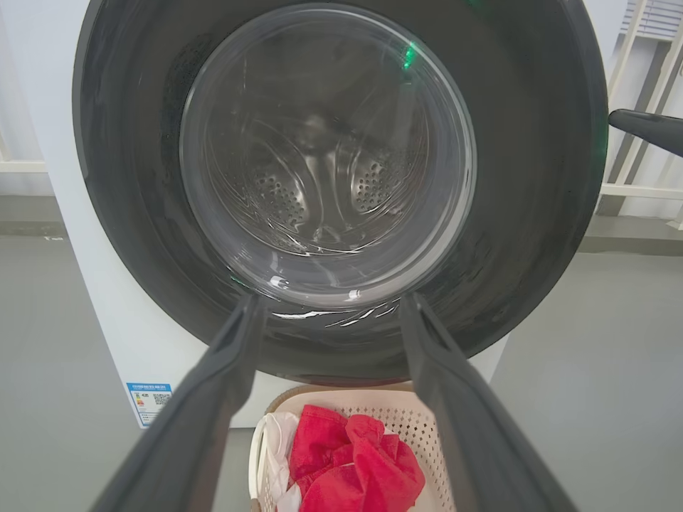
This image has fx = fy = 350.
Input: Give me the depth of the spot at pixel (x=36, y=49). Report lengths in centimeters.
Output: Roughly 31.2 cm.
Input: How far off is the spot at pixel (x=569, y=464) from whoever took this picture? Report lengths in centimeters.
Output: Close to 60.3 cm.
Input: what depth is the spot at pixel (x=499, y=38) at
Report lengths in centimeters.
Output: Around 30.2 cm.
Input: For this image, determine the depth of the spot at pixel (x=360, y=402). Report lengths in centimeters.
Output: Close to 56.3 cm.
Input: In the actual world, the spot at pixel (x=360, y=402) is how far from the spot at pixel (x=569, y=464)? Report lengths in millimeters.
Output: Looks like 387 mm.
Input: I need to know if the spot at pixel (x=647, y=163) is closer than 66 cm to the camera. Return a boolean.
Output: False
